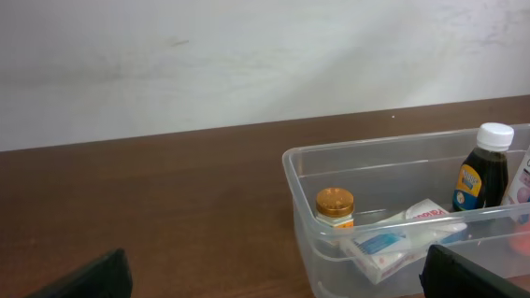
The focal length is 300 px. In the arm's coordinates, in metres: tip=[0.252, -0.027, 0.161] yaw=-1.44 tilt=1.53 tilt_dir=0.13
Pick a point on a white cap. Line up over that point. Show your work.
White cap: pixel (495, 133)
Where the gripper would land: below the picture
Offset right in the picture ≈ 0.218 m
Offset up in the picture ≈ 0.211 m
Picture right, in the arm's axes = (cos(yaw), sin(yaw)) = (cos(-1.44), sin(-1.44)) = (0.130, -0.991)
Picture up, in the arm's axes = (-sin(yaw), cos(yaw)) = (0.991, 0.130)
Move = offset right × picture right + offset up × picture up = 0.218 × (0.130, -0.991) + 0.211 × (0.991, 0.130) = (0.237, -0.189) m
New position = tip + move = (0.252, -0.027) + (0.237, -0.189) = (0.489, -0.216) m
Distance to move = √(0.237² + (-0.189)²) = 0.303 m
Lined up before moving (within 0.02 m)? 0.303 ≥ 0.02, so no
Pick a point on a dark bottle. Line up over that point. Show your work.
Dark bottle: pixel (482, 179)
Where the gripper would land: below the picture
Offset right in the picture ≈ 0.215 m
Offset up in the picture ≈ 0.204 m
Picture right, in the arm's axes = (cos(yaw), sin(yaw)) = (cos(-1.44), sin(-1.44)) = (0.130, -0.991)
Picture up, in the arm's axes = (-sin(yaw), cos(yaw)) = (0.991, 0.130)
Move = offset right × picture right + offset up × picture up = 0.215 × (0.130, -0.991) + 0.204 × (0.991, 0.130) = (0.230, -0.187) m
New position = tip + move = (0.252, -0.027) + (0.230, -0.187) = (0.482, -0.214) m
Distance to move = √(0.230² + (-0.187)²) = 0.296 m
Lined up before moving (within 0.02 m)? 0.296 ≥ 0.02, so no
